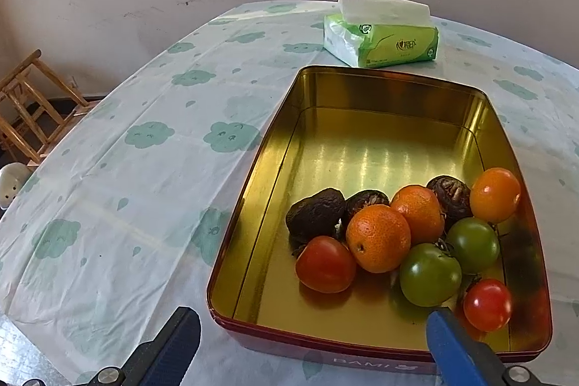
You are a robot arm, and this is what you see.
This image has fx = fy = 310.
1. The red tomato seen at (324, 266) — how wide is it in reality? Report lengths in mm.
It measures about 33 mm.
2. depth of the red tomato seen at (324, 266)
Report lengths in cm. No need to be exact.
The depth is 17 cm.
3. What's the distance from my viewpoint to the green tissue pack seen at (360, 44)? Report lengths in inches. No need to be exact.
I'd estimate 13 in.
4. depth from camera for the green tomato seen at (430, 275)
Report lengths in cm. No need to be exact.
About 16 cm.
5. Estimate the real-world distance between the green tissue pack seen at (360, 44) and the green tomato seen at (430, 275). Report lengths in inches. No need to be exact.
It comes to 11 in.
